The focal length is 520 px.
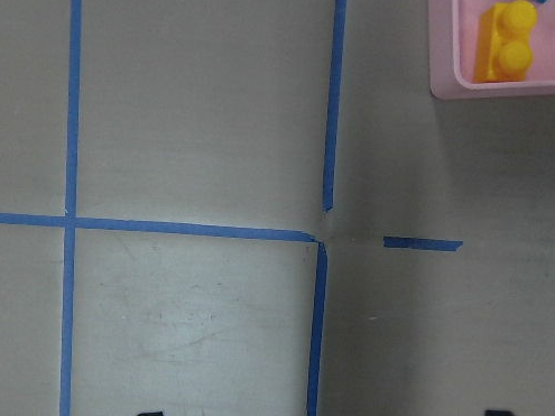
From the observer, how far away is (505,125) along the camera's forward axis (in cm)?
47.9

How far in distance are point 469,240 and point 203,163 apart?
0.260m

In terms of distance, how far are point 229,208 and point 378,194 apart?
0.141 metres

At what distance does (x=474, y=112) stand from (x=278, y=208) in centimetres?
20.1

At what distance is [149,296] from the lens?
49.9 centimetres

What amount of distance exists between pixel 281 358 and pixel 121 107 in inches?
11.10

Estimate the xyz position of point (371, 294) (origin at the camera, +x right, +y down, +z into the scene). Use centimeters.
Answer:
(9.0, 8.3, 49.2)

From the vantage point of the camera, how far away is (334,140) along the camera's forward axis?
0.485 m

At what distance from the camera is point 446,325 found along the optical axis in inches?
19.33

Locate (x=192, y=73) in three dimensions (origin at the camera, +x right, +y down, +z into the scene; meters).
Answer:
(-0.078, -0.124, 0.486)

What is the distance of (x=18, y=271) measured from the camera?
1.649 ft

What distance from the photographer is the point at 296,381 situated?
1.637 ft

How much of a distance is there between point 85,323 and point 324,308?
0.232 metres

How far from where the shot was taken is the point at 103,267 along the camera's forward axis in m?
0.499

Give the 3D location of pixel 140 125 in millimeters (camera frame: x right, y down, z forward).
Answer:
(-127, -77, 491)

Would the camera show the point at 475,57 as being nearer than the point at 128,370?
Yes

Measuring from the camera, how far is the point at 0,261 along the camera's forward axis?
503mm

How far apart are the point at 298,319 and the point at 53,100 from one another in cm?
30.9

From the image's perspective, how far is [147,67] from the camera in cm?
48.7
